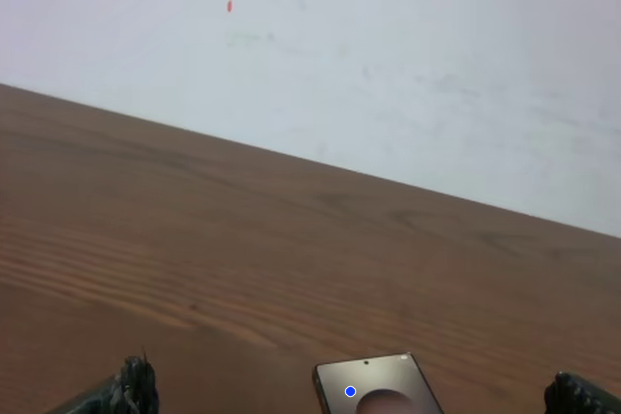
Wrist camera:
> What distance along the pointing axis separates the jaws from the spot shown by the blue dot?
146 mm.
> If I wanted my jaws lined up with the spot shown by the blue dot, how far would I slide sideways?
Left: 6 mm.
